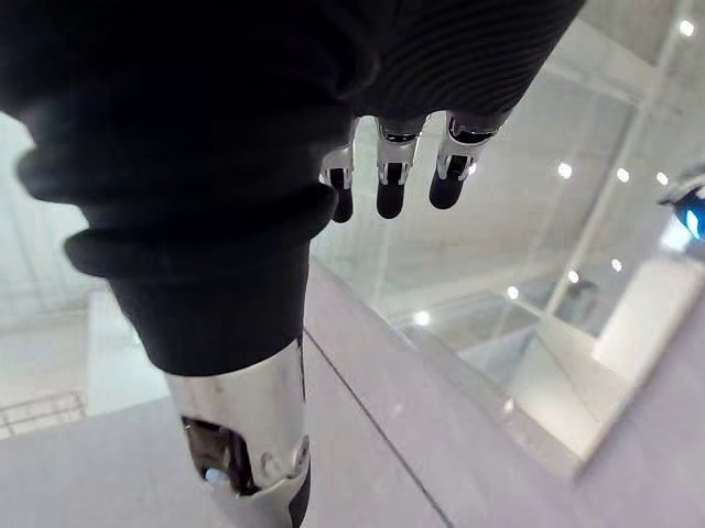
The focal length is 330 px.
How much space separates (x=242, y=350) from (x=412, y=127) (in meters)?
0.096

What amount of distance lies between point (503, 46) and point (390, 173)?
99 millimetres

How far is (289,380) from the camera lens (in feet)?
0.245

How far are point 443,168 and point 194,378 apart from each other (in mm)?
136

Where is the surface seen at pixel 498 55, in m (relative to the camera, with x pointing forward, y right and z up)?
(0.066, 0.031, 0.044)

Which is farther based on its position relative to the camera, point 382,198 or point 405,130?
point 382,198

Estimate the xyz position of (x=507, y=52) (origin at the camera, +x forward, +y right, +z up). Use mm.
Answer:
(65, 32, 44)

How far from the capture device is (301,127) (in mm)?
54

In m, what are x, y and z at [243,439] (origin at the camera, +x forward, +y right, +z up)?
(0.071, -0.021, -0.035)

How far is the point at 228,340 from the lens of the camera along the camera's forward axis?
62 mm

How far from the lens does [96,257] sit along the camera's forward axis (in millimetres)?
51

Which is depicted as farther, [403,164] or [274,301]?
[403,164]

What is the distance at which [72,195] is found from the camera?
1.94 inches

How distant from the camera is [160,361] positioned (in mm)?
64

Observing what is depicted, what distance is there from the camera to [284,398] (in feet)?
0.246

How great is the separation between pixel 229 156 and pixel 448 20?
0.044 m

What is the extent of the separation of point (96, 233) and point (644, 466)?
0.396 metres

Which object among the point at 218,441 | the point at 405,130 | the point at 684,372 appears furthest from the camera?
the point at 684,372

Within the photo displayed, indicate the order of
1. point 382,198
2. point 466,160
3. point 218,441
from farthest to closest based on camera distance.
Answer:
point 382,198 → point 466,160 → point 218,441

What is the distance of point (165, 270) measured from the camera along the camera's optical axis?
5.1 cm

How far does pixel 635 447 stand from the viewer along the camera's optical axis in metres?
0.274

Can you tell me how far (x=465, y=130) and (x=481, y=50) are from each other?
56 millimetres
